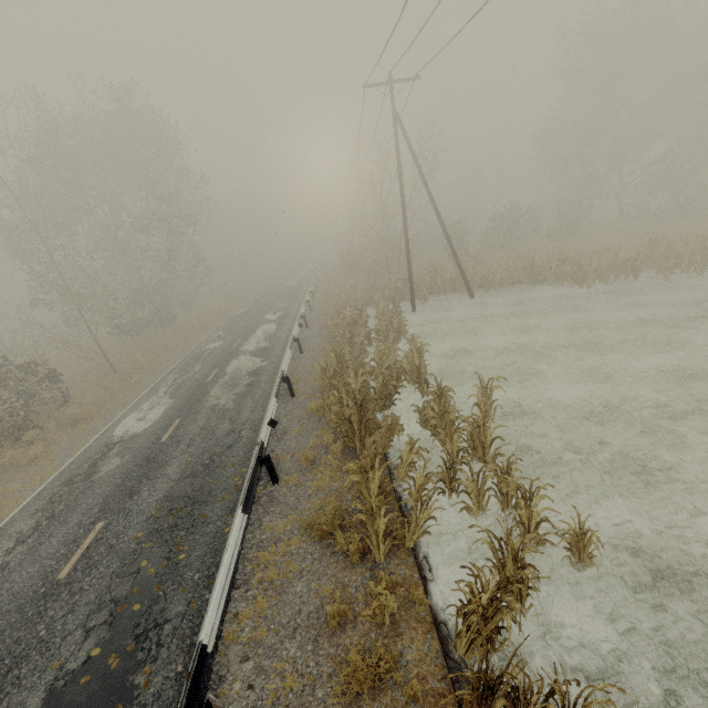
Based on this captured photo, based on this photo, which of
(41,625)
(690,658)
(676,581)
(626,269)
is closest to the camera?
(690,658)

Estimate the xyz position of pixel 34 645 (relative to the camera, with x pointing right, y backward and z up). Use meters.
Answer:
(-5.56, -6.17, -5.08)

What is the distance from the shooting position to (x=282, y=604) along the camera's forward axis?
6191mm

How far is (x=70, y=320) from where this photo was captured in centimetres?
2966

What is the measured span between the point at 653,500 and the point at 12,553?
14.5 m

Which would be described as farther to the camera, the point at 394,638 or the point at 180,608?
the point at 180,608

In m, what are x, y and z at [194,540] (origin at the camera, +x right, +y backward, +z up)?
(-3.50, -7.75, -4.08)

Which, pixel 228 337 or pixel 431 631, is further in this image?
pixel 228 337

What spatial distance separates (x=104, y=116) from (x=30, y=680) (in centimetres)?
3073

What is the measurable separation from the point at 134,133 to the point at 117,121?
1515 mm

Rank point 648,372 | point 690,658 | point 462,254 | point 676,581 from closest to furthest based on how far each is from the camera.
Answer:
point 690,658, point 676,581, point 648,372, point 462,254

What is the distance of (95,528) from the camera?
28.6ft

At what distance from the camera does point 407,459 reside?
856 centimetres

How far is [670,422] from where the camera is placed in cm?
909

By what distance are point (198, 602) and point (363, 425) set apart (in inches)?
197

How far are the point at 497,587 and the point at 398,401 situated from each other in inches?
326

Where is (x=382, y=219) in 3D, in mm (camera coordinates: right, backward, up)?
(2048, -25703, 9759)

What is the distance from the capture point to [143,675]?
5402mm

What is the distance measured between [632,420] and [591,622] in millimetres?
5958

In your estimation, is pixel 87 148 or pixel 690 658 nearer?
pixel 690 658

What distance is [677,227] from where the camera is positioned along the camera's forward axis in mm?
26156

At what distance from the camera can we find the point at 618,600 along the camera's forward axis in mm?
5668

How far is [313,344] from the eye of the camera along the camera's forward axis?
19.7 m
